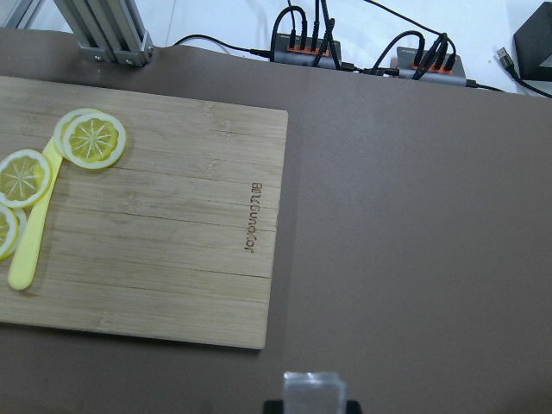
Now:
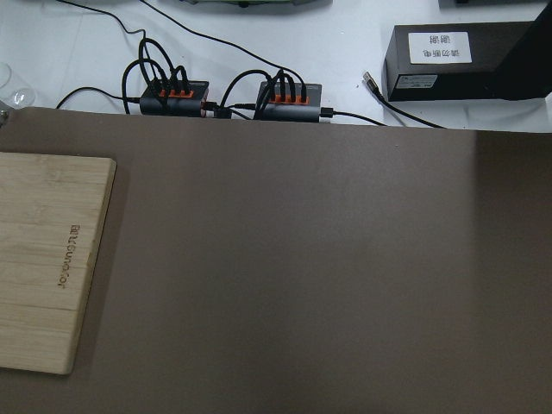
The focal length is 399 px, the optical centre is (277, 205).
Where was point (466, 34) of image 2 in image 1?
out of view
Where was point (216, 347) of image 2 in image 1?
[421, 320]
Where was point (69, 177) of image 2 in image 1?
[242, 128]
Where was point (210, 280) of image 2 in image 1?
[405, 249]
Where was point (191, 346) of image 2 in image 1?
[393, 319]
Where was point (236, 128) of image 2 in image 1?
[414, 90]
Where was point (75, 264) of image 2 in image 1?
[262, 226]
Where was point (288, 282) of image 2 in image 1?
[487, 254]
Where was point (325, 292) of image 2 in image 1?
[525, 265]
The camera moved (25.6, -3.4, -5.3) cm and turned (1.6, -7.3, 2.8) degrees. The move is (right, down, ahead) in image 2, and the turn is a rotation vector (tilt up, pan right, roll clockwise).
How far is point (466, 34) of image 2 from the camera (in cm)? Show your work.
Match in image 1: out of view, so can't triangulate
Estimated depth: about 54.4 cm
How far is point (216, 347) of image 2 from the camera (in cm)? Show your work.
Match in image 1: (421, 320)
Lens distortion: small
Corrected for the turn = (421, 320) rotated by (-1.6, 7.3, -2.8) degrees = (489, 330)
Shift in x = 489 - 216 = 273 px
Pixels from centre = 489 - 277 = 212 px
Depth = (focal length * move right - pixels from centre * move ahead) / shift = (399 * 25.6 - 212 * (-5.3)) / 273 = (10214.4 - (-1123.6)) / 273 = 11338 / 273 = 41.5 cm
